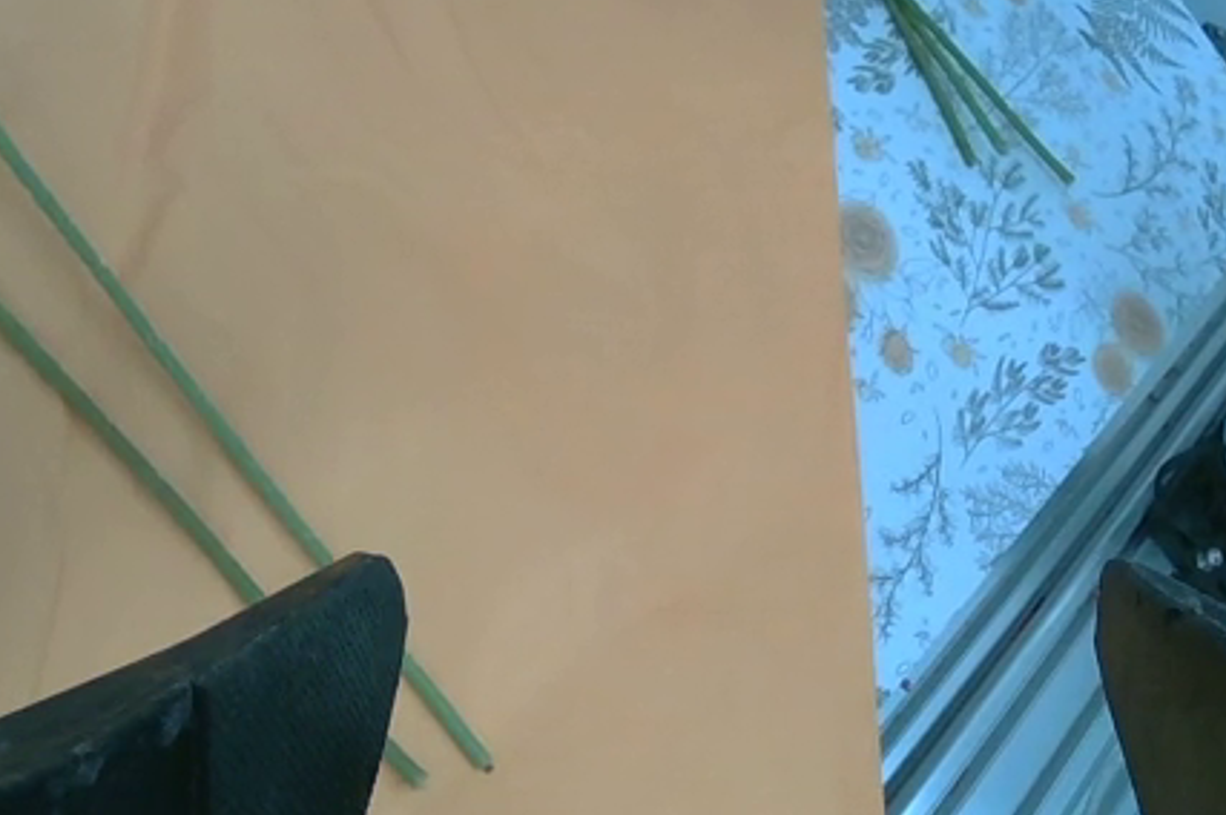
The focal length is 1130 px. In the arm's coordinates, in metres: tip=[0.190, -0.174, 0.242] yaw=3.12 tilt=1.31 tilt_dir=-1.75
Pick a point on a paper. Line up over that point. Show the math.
Paper: pixel (412, 55)
Spot straight below the gripper: (374, 764)
Gap right in the picture ≈ -0.021 m, after correcting for the viewing angle (in raw pixels, the point is right of the landing spot)
Gap up in the picture ≈ 0.259 m
Picture right, in the arm's axes = (cos(yaw), sin(yaw)) = (cos(3.12), sin(3.12)) = (-1.000, 0.022)
Picture up, in the arm's axes = (-sin(yaw), cos(yaw)) = (-0.022, -1.000)
Move = gap right × picture right + gap up × picture up = -0.021 × (-1.000, 0.022) + 0.259 × (-0.022, -1.000) = (0.015, -0.259) m
New position = tip + move = (0.190, -0.174) + (0.015, -0.259) = (0.205, -0.433) m
Distance to move = √(0.015² + (-0.259)²) = 0.259 m
Lined up before moving (within 0.02 m)? 0.259 ≥ 0.02, so no
